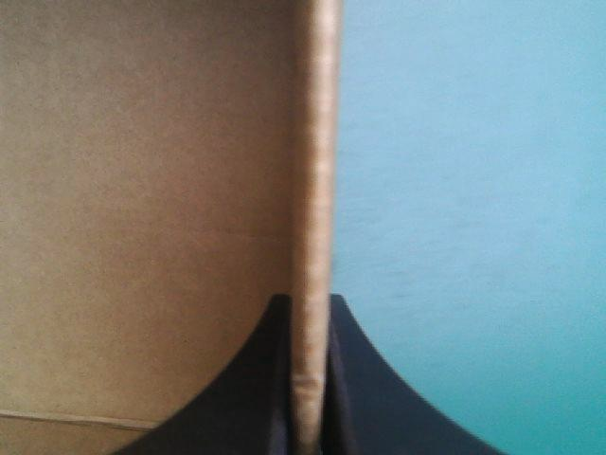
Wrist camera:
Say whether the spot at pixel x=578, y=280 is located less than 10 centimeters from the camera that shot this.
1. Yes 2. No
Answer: 2
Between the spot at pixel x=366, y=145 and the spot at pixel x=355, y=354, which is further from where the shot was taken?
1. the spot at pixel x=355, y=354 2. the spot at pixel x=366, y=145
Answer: 2
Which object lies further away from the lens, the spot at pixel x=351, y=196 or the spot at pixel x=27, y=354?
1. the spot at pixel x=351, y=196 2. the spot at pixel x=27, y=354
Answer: 1
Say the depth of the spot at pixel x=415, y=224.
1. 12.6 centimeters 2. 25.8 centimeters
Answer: 2
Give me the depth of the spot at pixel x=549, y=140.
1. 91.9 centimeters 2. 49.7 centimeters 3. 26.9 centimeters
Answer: 3
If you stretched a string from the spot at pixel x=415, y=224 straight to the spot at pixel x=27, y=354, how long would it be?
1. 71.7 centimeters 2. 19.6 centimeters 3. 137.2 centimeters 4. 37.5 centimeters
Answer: 2
